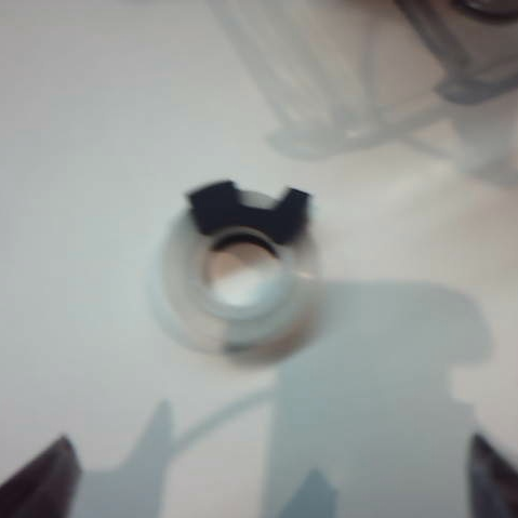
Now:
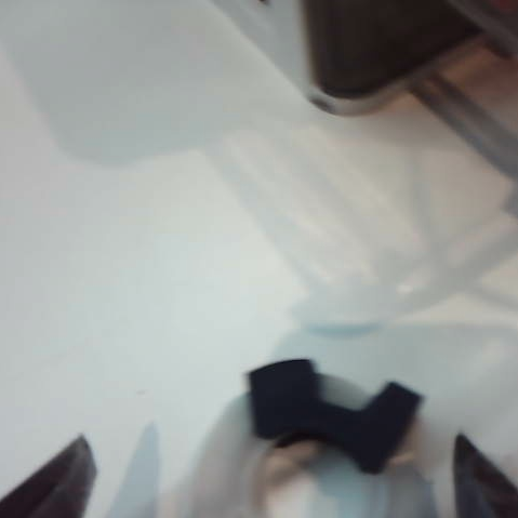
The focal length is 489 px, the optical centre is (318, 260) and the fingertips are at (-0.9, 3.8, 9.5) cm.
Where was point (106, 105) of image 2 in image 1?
out of view
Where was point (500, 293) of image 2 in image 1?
[423, 143]
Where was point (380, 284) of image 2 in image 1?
[334, 128]
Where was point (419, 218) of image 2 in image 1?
[370, 85]
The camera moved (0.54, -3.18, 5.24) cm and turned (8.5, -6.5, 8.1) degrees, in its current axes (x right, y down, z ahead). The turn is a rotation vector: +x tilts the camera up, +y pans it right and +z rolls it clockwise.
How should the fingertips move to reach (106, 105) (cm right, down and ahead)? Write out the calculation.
Same point in image 1: out of view, so can't triangulate
Depth ≈ 18.9 cm
Right of the camera = (x − centre x) × depth ÷ focal length = (106 − 318) × 18.9 ÷ 489 = -8.2 cm
Down from the camera = (y − centre y) × depth ÷ focal length = (105 − 260) × 18.9 ÷ 489 = -6.0 cm
From the fingertips = (right, down, depth) − fingertips = (-8.2, -6.0, 18.9) − (-0.9, 3.8, 9.5) = (-7.3, -9.8, 9.4) cm
Is that point where the fingertips would close? no
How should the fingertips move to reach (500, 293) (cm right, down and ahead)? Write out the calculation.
Same point in image 1: (423, 143)
Lens distortion: small
With the camera's turn undone = (423, 143) rotated by (-8.5, 6.5, -8.1) degrees = (466, 198)
Parallax in y = 198 − 293 = -95 px
Pixels from centre = 198 − 260 = -62 px
Depth = (focal length × move down − pixels from centre × move ahead) ÷ parallax = (489 × (-3.18) − (-62) × 5.24) ÷ (-95) = (-1555.02 − (-324.88)) ÷ (-95) = -1230.14 ÷ (-95) = 12.9 cm
Right of the camera = (x − centre x) × depth ÷ focal length = (500 − 318) × 12.9 ÷ 489 = 4.8 cm
Down from the camera = (y − centre y) × depth ÷ focal length = (293 − 260) × 12.9 ÷ 489 = 0.9 cm
From the fingertips = (right, down, depth) − fingertips = (4.8, 0.9, 12.9) − (-0.9, 3.8, 9.5) = (5.7, -2.9, 3.4) cm
Is that point where the fingertips would close? no
